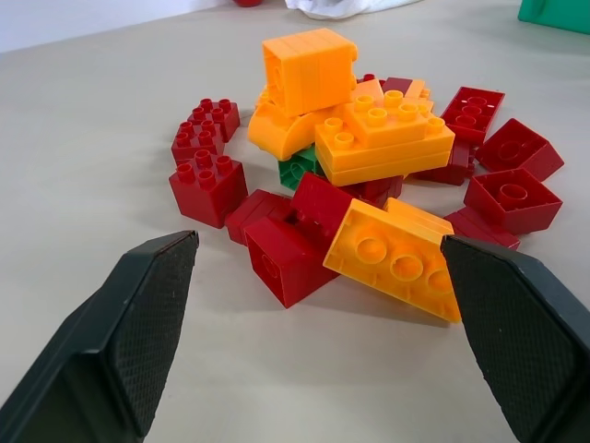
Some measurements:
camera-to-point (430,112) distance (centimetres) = 19.5
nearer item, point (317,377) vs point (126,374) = point (126,374)
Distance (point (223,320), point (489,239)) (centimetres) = 12.7
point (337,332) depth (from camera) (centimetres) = 15.3
